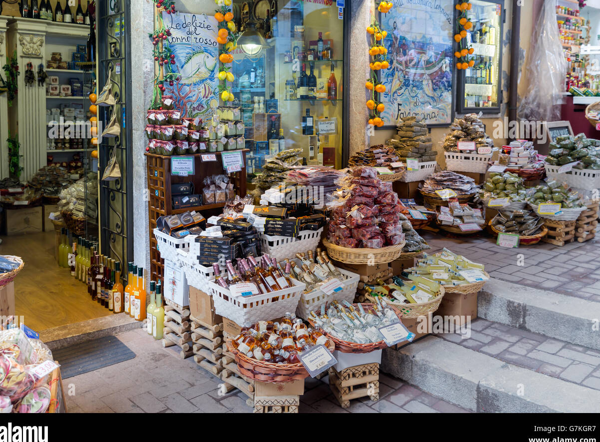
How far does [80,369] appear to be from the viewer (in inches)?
156

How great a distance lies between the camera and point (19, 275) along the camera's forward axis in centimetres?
581

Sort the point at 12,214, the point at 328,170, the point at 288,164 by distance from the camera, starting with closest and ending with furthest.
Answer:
the point at 328,170, the point at 288,164, the point at 12,214

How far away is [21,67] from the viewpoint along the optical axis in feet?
27.7

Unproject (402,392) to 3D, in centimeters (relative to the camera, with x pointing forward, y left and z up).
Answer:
(372, -66, -111)

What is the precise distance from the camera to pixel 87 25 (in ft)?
29.3

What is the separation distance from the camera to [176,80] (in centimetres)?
470

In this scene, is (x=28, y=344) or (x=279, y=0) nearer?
(x=28, y=344)

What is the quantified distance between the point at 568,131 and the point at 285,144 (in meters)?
4.87

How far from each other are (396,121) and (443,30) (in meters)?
1.50

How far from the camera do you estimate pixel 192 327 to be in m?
4.14

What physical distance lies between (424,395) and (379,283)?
0.92 m

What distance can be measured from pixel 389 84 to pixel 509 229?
2.21m

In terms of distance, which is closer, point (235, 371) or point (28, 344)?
point (28, 344)

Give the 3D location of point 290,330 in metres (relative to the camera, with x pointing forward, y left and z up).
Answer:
(3.53, 0.06, -0.67)

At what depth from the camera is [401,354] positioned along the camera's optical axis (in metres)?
3.88

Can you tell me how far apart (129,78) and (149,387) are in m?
2.54

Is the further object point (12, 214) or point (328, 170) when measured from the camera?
point (12, 214)

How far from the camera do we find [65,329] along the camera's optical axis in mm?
4454

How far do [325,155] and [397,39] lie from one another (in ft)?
5.53

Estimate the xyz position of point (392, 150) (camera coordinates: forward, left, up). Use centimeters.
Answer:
(662, -106, 81)

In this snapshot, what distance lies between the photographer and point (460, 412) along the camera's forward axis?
11.4 feet

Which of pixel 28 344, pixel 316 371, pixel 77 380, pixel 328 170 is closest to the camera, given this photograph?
pixel 28 344
